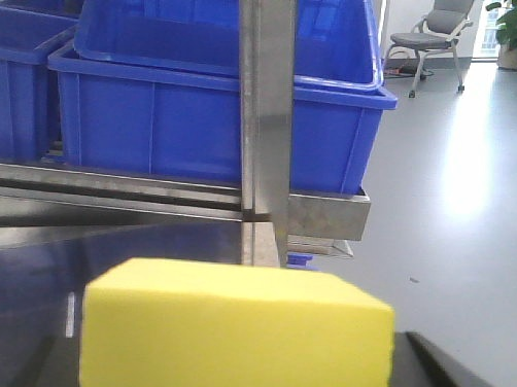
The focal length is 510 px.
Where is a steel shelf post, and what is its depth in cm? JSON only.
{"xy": [267, 124], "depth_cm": 61.8}
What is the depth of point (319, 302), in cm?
8.5
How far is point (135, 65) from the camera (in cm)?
66.0
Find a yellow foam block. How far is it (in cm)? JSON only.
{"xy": [232, 381], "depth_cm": 8.6}
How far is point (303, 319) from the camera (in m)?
0.085
